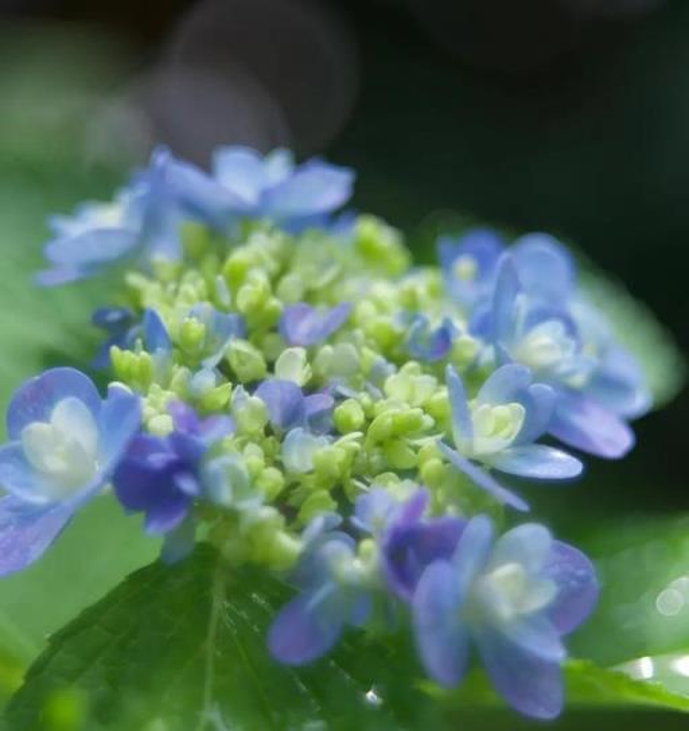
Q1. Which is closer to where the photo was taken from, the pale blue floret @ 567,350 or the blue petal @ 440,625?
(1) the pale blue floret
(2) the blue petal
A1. 2

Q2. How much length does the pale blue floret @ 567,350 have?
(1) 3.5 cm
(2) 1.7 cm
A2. 1

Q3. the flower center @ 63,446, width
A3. 1.0 cm

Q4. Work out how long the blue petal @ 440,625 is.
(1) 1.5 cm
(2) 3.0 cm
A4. 1

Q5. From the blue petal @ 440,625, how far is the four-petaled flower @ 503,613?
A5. 1.1 cm

